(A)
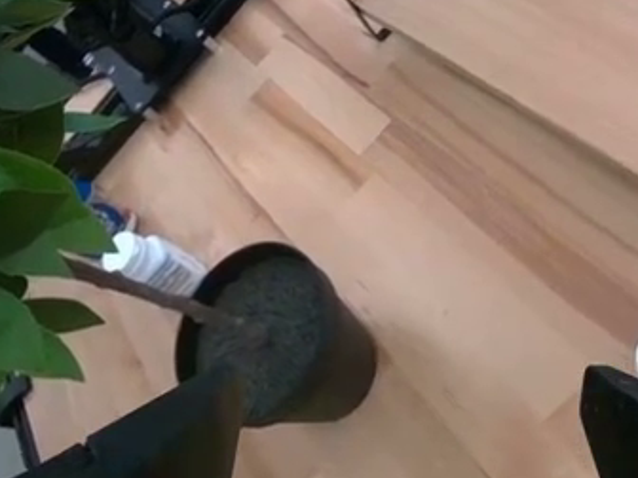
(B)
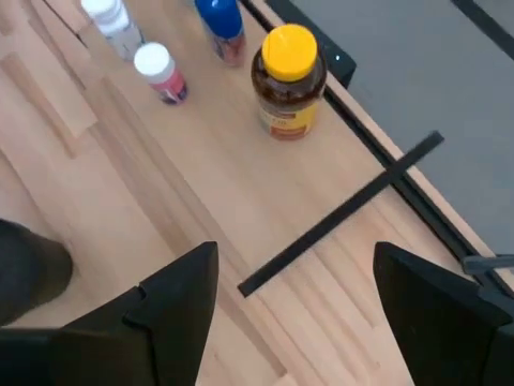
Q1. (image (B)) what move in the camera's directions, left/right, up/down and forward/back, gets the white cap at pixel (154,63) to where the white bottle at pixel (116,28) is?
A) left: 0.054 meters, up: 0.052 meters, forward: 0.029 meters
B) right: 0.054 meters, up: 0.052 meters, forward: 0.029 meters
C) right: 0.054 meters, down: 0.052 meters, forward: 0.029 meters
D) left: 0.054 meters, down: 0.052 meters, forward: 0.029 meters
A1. A

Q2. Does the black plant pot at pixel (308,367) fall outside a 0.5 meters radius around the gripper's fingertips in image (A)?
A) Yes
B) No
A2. B

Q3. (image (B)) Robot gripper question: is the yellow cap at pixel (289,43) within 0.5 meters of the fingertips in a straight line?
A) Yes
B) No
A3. A

